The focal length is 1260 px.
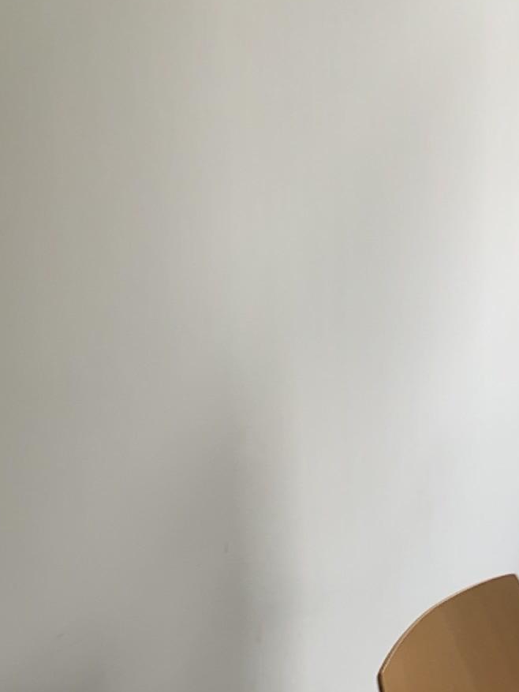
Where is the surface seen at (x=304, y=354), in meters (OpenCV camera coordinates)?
(0.09, 0.02, 2.46)

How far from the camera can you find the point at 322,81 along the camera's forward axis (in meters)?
2.38

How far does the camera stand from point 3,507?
192cm

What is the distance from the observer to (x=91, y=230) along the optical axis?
199 cm

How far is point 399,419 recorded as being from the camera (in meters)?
2.73

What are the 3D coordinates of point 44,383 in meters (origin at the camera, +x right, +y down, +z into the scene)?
(-0.33, 0.06, 1.95)

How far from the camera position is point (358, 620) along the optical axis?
272cm

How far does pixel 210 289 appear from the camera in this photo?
222 cm

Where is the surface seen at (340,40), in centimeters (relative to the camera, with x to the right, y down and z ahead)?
(15, -58, 240)

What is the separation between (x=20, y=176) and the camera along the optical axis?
1874mm

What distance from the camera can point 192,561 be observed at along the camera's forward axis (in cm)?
228

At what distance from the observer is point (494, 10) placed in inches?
110
